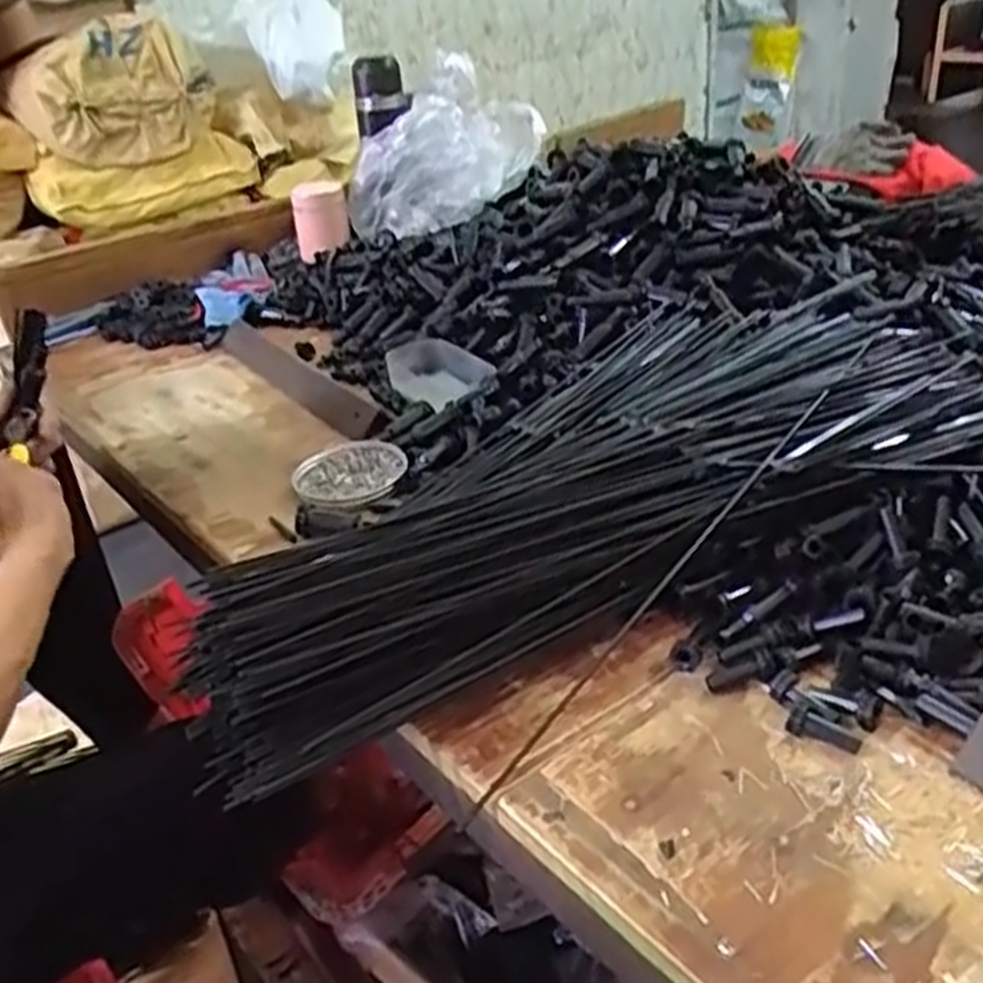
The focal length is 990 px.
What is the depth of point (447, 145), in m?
1.155
